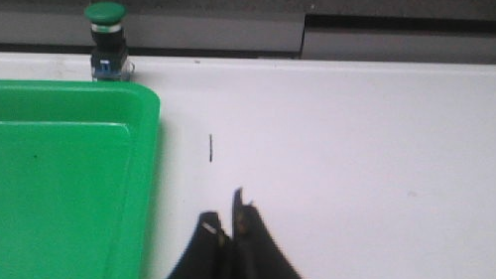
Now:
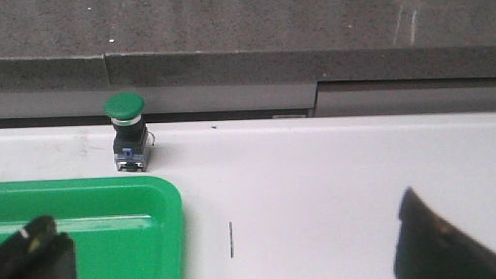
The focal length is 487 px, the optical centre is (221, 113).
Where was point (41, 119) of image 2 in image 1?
[15, 45]
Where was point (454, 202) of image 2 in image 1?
[443, 127]
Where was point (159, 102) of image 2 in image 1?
[141, 32]
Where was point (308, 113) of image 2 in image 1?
[293, 56]
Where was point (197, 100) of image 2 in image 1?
[181, 33]
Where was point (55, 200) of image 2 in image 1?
[23, 98]
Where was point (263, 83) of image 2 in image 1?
[250, 14]
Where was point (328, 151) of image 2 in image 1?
[314, 84]
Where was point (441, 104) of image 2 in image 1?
[428, 52]
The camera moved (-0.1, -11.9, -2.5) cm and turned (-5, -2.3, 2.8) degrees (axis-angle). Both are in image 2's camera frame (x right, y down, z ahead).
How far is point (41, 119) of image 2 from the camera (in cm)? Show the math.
In image 1: (15, 45)
Lens distortion: small
With the camera's turn undone = (15, 45) rotated by (5, 2.3, -2.8) degrees = (31, 12)
Disparity in y = 12 - 119 = -107 px
Pixels from centre = 12 - 113 = -101 px
Depth = (focal length · move down - pixels from centre · move ahead) / disparity = (487 · (-11.9) - (-101) · (-2.5)) / (-107) = (-5795.3 - 252.5) / (-107) = -6047.8 / (-107) = 56.5 cm
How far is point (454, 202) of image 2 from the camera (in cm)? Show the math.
In image 1: (443, 127)
Lens distortion: small
With the camera's turn undone = (443, 127) rotated by (5, 2.3, -2.8) degrees = (467, 73)
Disparity in y = 73 - 202 = -129 px
Pixels from centre = 73 - 113 = -40 px
Depth = (focal length · move down - pixels from centre · move ahead) / disparity = (487 · (-11.9) - (-40) · (-2.5)) / (-129) = (-5795.3 - 100) / (-129) = -5895.3 / (-129) = 45.7 cm
